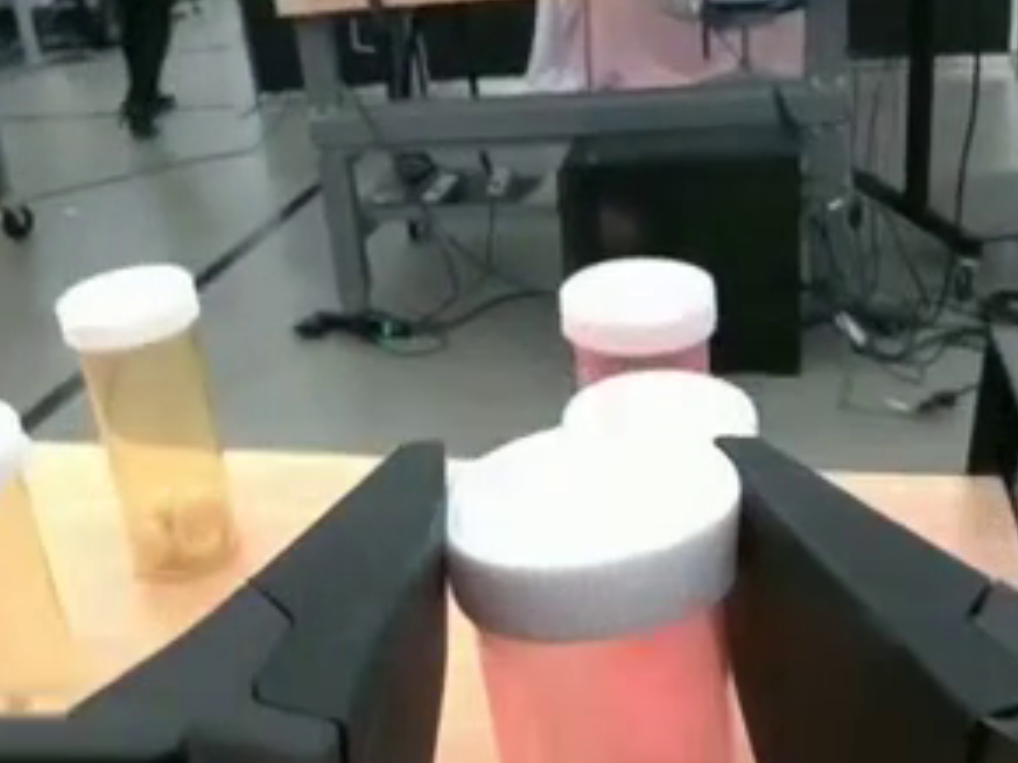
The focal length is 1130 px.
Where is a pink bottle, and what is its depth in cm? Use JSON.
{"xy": [592, 516], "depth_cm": 9.5}
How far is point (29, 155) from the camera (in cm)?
471.9
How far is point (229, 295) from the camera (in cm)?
316.2
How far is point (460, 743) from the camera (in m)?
0.187
